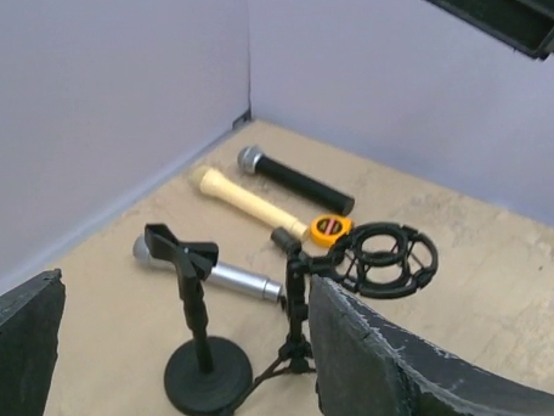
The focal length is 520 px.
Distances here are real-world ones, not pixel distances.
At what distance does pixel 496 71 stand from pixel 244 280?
47.0cm

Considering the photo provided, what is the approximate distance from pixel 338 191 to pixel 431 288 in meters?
0.214

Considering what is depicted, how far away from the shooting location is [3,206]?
731mm

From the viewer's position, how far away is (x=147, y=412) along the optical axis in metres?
0.611

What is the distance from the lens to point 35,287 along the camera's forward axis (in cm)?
11.9

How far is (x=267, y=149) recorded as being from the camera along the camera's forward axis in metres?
1.032

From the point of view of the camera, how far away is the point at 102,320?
0.715 metres

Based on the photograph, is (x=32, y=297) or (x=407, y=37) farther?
(x=407, y=37)

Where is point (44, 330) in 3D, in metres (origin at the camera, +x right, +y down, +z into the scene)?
(-0.057, 0.030, 0.122)

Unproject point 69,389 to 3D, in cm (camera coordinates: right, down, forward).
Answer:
(-26.2, 22.9, 63.2)

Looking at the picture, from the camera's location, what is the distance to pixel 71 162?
80.2 centimetres

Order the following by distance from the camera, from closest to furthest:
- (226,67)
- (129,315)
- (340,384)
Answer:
1. (340,384)
2. (129,315)
3. (226,67)

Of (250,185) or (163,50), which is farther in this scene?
(250,185)

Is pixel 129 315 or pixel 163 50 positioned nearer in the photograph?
pixel 129 315

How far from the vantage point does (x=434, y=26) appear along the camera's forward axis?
2.638 feet

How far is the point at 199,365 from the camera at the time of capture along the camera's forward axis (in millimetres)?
621

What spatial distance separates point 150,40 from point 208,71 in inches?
6.48

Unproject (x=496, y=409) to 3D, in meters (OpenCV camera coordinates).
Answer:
(0.025, 0.024, 0.065)

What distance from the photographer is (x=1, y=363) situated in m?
0.095

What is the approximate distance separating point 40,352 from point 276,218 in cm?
71.8

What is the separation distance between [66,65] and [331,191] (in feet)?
1.500

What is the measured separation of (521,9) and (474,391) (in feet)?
1.012

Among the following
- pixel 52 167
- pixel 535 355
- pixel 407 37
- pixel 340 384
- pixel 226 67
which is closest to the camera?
pixel 340 384
